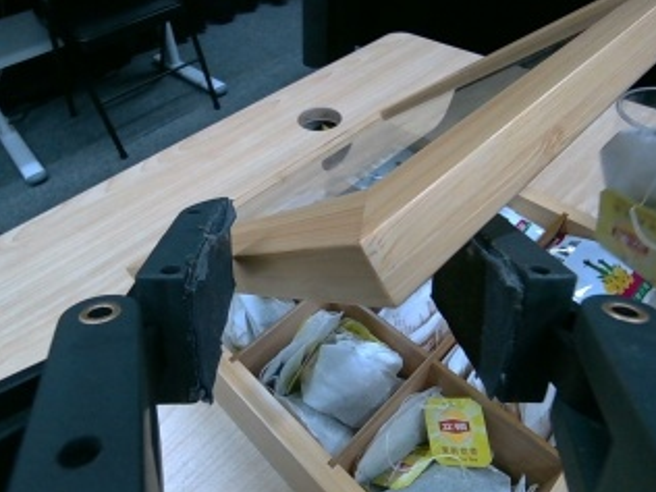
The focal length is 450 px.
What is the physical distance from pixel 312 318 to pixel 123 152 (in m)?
1.591

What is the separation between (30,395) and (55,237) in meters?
0.381

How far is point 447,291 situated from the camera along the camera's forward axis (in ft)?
0.358

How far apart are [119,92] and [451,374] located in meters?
2.132

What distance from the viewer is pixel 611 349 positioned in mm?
66

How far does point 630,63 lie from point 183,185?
1.261 feet

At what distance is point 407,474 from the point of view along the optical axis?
21.7cm

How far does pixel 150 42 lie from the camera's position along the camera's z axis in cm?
218.0

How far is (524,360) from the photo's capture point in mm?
84

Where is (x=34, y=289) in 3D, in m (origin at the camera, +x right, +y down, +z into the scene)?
(-0.238, 0.035, 0.351)

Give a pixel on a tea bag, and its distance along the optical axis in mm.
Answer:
[654,177], 150 mm

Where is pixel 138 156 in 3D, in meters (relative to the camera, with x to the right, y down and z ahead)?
(-0.702, -0.329, 1.625)

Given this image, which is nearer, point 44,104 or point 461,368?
point 461,368

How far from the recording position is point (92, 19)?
4.683 ft

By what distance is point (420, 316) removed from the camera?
0.252 m

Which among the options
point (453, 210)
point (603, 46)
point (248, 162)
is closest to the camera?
point (453, 210)

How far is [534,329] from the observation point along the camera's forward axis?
8.1 cm

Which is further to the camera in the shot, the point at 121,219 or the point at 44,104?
the point at 44,104
